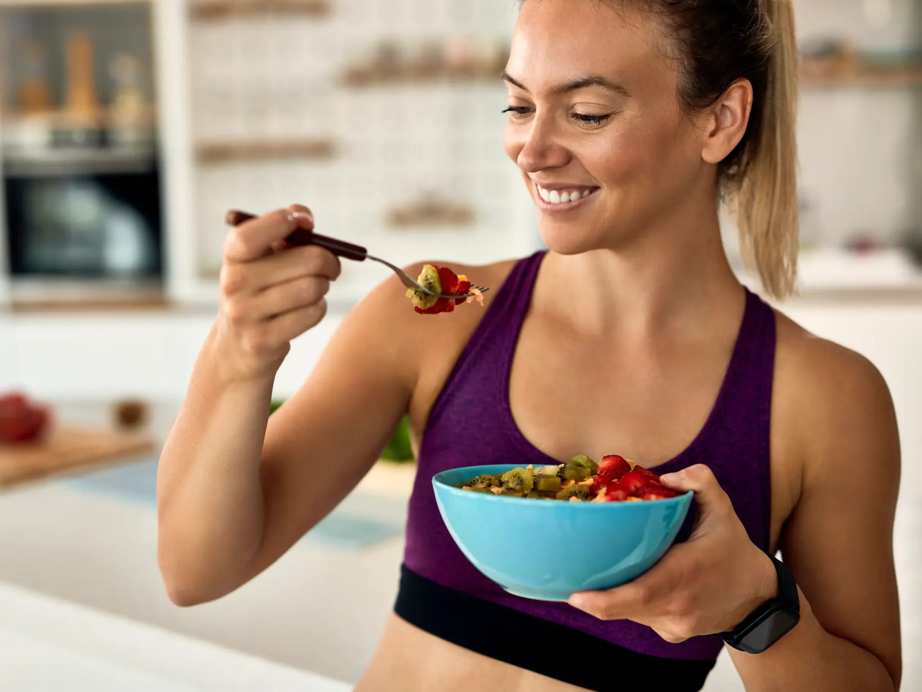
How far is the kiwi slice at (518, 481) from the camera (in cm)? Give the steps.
Edge pixels: (499, 479), (533, 479)
True size ≈ 2.7 cm
Apparent size = 533 − 499 = 34 px
Focal length ≈ 960 px
Depth = focal length × true size ÷ apparent size = 960 × 2.7 ÷ 34 = 76.2 cm
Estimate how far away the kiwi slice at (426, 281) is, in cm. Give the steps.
Edge pixels: (437, 270), (413, 305)
True size ≈ 3.7 cm
Apparent size = √((437 − 413)² + (305 − 270)²) = 42 px
Depth = focal length × true size ÷ apparent size = 960 × 3.7 ÷ 42 = 84.6 cm
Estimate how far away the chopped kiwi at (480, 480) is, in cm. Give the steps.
Edge pixels: (464, 485), (495, 476)
True size ≈ 2.7 cm
Apparent size = √((495 − 464)² + (485 − 476)²) = 32 px
Depth = focal length × true size ÷ apparent size = 960 × 2.7 ÷ 32 = 81.0 cm
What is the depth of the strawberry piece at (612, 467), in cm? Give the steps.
Edge pixels: (597, 468), (631, 468)
True size ≈ 2.7 cm
Apparent size = 631 − 597 = 34 px
Depth = focal length × true size ÷ apparent size = 960 × 2.7 ÷ 34 = 76.2 cm
